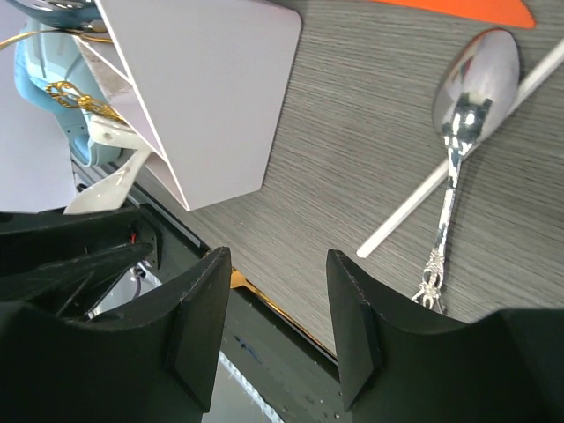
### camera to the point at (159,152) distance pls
21.9 centimeters

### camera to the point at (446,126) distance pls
16.7 centimeters

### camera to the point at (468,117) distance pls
15.9 centimeters

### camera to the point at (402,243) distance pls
21.4 centimeters

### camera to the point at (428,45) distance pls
17.5 centimeters

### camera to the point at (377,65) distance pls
19.8 centimeters

